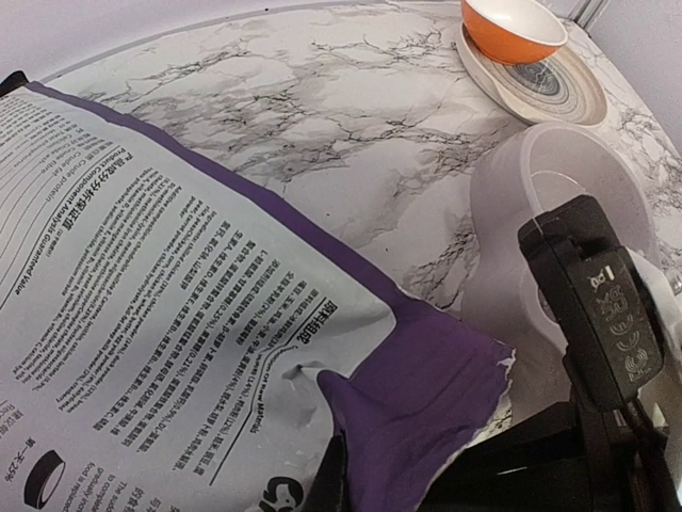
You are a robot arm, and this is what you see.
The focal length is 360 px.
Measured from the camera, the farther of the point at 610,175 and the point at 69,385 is the point at 610,175.
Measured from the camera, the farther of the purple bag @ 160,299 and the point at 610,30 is the point at 610,30.
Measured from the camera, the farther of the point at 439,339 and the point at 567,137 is the point at 567,137.
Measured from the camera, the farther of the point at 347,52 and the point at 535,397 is the point at 347,52.
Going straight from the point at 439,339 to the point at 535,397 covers 11.4 centimetres.
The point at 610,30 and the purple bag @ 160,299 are 73.8 centimetres apart.
